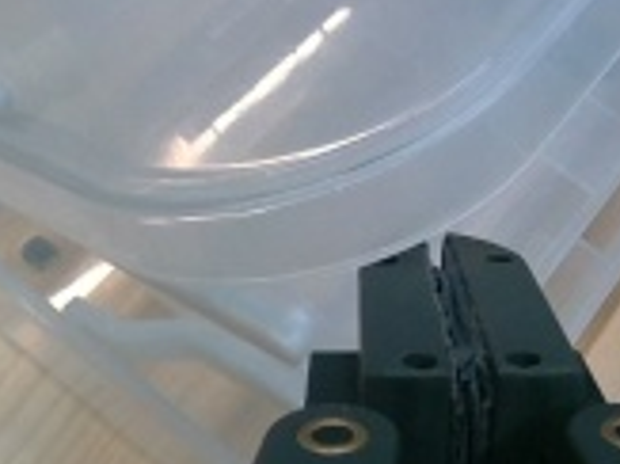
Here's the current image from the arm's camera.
As far as I can tell, the surface at column 424, row 397 is 3.3 inches from the camera.
The 3D distance between the surface at column 43, row 271 and the surface at column 424, row 397 comes to 9.2 inches.
Measured from the camera, the surface at column 43, row 271 is 11.6 inches away.
A straight line from the surface at column 55, row 374 to the surface at column 39, row 344 would be 0.4 inches long.
